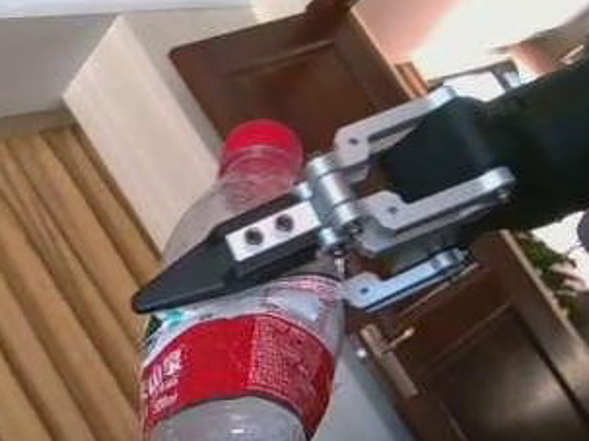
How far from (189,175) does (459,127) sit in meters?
2.250

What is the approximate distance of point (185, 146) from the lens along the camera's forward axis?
2.458 meters

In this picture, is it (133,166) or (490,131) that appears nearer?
(490,131)

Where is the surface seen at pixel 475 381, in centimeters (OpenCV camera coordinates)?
(54.5, 49.5, 238.6)

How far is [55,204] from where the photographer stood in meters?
3.011

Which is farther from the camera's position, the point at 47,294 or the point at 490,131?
the point at 47,294

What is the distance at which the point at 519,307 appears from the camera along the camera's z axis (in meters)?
2.646

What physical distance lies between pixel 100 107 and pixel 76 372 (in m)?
0.945

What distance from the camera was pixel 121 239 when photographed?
3119mm

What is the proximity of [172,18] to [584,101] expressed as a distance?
8.313 feet

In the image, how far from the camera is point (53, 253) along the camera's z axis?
9.414ft

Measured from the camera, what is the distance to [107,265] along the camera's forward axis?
9.897ft

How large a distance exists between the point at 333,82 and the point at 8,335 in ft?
4.623

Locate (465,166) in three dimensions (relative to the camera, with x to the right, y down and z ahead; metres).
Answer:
(0.054, -0.017, 0.261)

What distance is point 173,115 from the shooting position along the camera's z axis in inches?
96.50

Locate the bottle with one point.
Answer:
(240,373)

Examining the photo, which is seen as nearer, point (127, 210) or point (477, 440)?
point (477, 440)

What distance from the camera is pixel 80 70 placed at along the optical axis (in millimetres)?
2674
